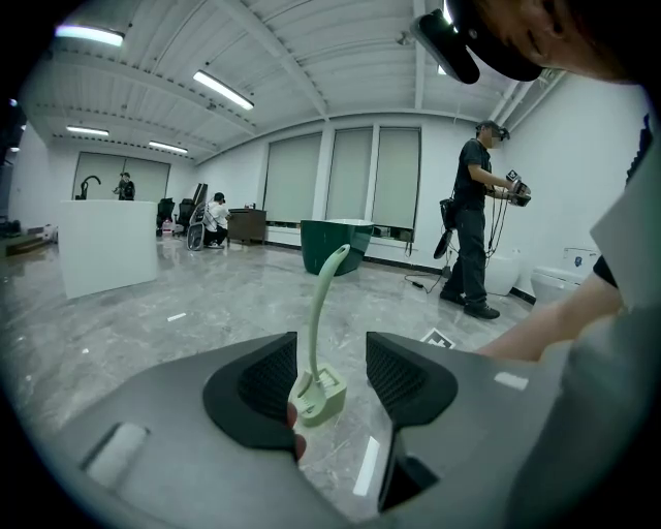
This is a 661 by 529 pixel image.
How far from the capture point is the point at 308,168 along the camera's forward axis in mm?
2833

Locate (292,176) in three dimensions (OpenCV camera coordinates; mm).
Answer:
(-888, -1778, 2969)

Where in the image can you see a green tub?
(336, 245)

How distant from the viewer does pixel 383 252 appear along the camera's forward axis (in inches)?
96.23

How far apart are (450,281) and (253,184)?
4.073 meters

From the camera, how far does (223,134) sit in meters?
2.847

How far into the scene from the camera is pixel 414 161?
2212 millimetres

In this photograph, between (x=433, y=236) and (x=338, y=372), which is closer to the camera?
(x=338, y=372)

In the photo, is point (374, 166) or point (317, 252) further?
point (374, 166)

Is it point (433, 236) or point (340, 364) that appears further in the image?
point (433, 236)

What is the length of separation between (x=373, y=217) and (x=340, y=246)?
4.931ft

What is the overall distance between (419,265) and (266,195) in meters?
3.420

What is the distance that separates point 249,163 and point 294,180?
4.895 feet

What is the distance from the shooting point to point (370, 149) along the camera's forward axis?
7.919 ft

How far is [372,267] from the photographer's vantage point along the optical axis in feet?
7.098

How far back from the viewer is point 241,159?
3.278 m

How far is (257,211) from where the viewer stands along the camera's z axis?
111.37 inches

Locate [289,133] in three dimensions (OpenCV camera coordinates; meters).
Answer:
(-0.999, -2.797, 2.791)

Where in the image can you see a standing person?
(475, 222)

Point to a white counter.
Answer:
[104,251]
